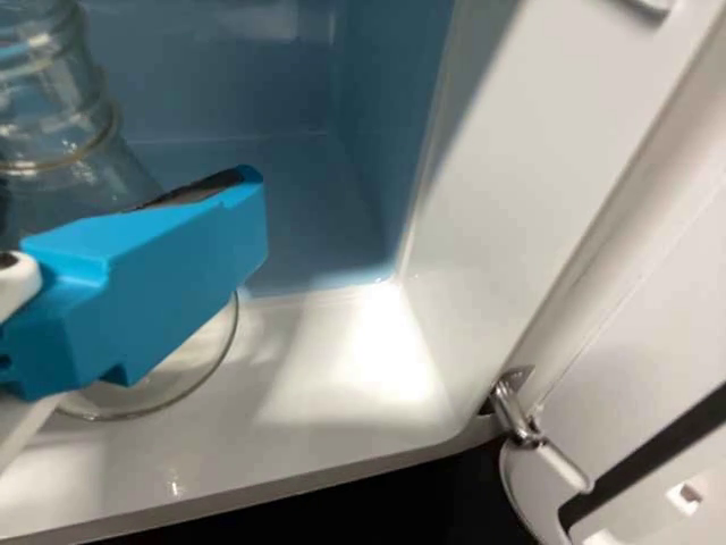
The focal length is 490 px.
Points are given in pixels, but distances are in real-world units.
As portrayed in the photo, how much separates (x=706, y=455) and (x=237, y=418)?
157 millimetres

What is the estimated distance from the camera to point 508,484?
0.673 ft

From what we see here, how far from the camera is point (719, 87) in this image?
3.56 inches

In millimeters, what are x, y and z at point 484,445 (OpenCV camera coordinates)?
(57, 78, 225)

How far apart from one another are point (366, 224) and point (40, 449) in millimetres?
182

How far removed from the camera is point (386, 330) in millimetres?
236

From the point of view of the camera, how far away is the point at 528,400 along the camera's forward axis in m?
0.17

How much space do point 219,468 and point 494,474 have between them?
0.12 metres

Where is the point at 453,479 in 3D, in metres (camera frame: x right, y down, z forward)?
(0.042, 0.091, 0.219)

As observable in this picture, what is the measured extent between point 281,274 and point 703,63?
0.20 meters

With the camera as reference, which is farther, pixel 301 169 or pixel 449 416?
pixel 301 169

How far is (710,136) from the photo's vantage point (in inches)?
3.81

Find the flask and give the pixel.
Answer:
[57,119]

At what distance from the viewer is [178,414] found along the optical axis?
200 millimetres

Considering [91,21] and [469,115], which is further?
[91,21]

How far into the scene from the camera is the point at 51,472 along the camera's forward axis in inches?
7.17

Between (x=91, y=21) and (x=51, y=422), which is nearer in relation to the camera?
(x=51, y=422)

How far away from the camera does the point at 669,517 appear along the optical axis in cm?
14.1
